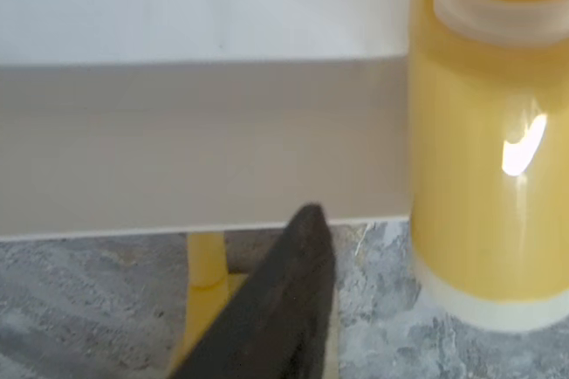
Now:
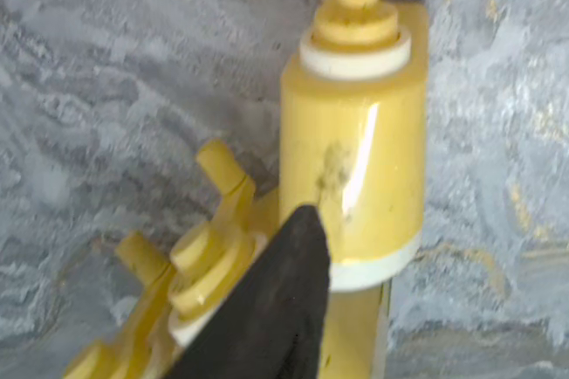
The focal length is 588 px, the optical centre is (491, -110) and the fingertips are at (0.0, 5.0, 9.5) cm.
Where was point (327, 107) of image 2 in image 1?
out of view
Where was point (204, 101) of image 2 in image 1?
[77, 371]
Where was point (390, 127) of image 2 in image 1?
out of view
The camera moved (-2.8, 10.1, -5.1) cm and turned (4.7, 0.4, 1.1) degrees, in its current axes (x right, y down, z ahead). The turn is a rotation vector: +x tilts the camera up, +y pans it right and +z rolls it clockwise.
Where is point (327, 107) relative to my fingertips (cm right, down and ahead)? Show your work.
In image 1: out of view, so can't triangulate
Depth by eye ≈ 17.1 cm
Right of the camera ≈ -4.8 cm
Down from the camera ≈ 5.9 cm
Offset = (right, down, depth) - fingertips = (-4.8, 5.9, 17.1) - (0.0, 5.0, 9.5) = (-4.8, 0.9, 7.6) cm
Between the fingers? no
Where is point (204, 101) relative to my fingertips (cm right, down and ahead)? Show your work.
In image 1: (77, 371)
Lens distortion: small
With the camera's turn undone = (77, 371) rotated by (-4.7, -0.4, -1.1) degrees = (49, 469)
Disparity in y = 469 - 101 = 368 px
Pixels from centre = 469 - (-110) = 579 px
Depth = (focal length · move down - pixels from centre · move ahead) / disparity = (588 · 10.1 - 579 · (-5.1)) / 368 = (5938.8 - (-2952.9)) / 368 = 8891.7 / 368 = 24.2 cm
Right of the camera ≈ -11.8 cm
Down from the camera ≈ 8.1 cm
Offset = (right, down, depth) - fingertips = (-11.8, 8.1, 24.2) - (0.0, 5.0, 9.5) = (-11.8, 3.1, 14.7) cm
Between the fingers? no
